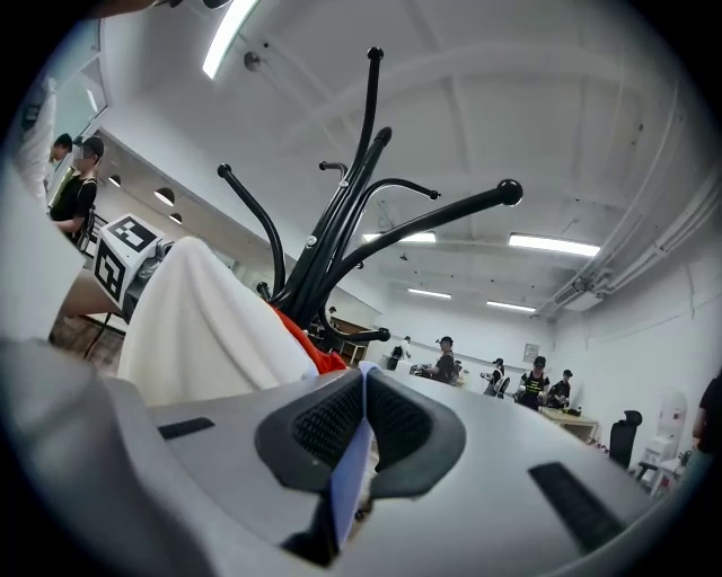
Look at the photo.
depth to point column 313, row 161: 245 cm
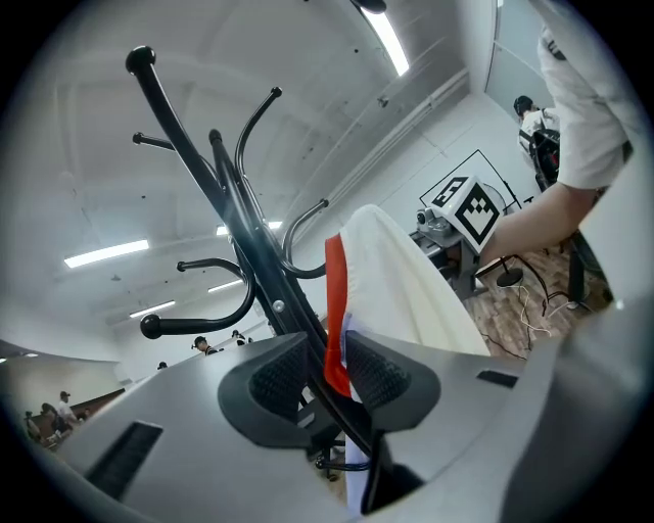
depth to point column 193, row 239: 253 cm
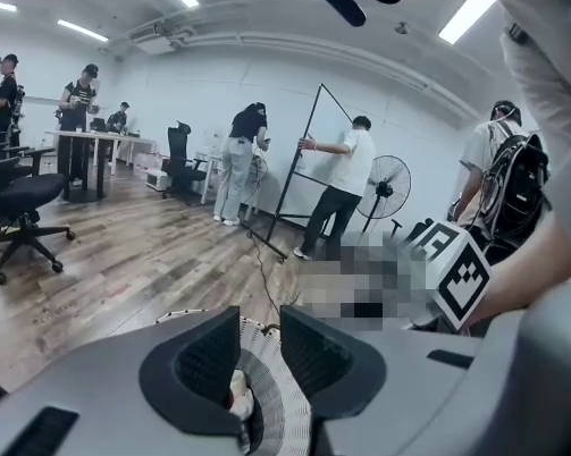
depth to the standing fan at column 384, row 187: 201 cm
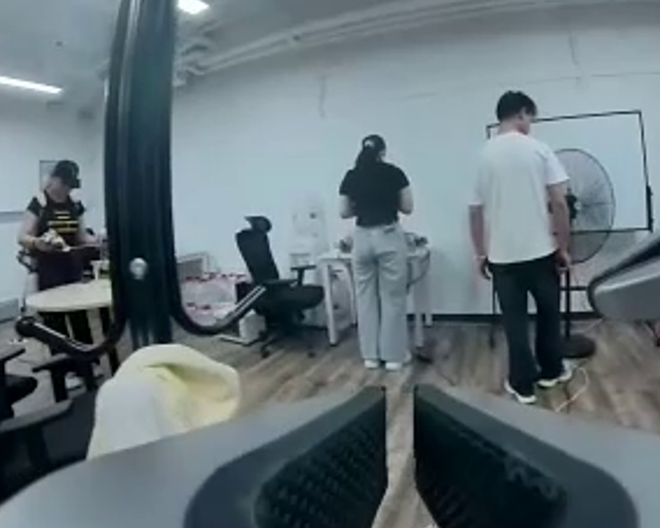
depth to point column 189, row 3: 223 cm
